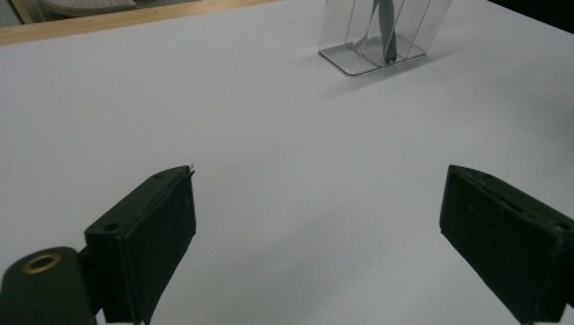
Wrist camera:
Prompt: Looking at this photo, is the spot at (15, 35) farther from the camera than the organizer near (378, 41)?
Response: Yep.

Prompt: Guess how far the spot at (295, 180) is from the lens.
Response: 20.5 centimeters.

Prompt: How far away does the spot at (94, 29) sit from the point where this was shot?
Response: 36.1 centimeters.

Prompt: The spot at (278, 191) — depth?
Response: 19.7 centimeters.

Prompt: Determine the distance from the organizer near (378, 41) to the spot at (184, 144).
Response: 20.5 centimeters.

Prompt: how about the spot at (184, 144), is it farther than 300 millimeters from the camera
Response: Nope.

